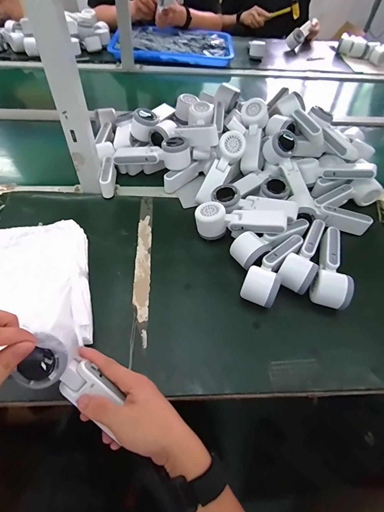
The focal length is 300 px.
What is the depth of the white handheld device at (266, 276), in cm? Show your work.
Edges: (297, 234), (261, 306)
Actual size ≈ 14.3 cm
Size in the image = √((297 - 261)² + (306 - 234)²) = 80 px
Distance from the camera = focal length × actual size / size in the image = 300 × 14.3 / 80 = 53.6 cm
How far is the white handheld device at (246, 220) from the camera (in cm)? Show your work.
Edges: (195, 221), (287, 221)
Actual size ≈ 17.7 cm
Size in the image = 287 - 195 = 92 px
Distance from the camera = focal length × actual size / size in the image = 300 × 17.7 / 92 = 57.7 cm
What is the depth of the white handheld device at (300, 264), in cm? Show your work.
Edges: (323, 222), (285, 287)
Actual size ≈ 13.7 cm
Size in the image = √((323 - 285)² + (287 - 222)²) = 75 px
Distance from the camera = focal length × actual size / size in the image = 300 × 13.7 / 75 = 54.8 cm
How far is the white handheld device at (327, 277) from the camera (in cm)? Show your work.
Edges: (336, 228), (318, 304)
Actual size ≈ 14.0 cm
Size in the image = √((336 - 318)² + (304 - 228)²) = 78 px
Distance from the camera = focal length × actual size / size in the image = 300 × 14.0 / 78 = 53.8 cm
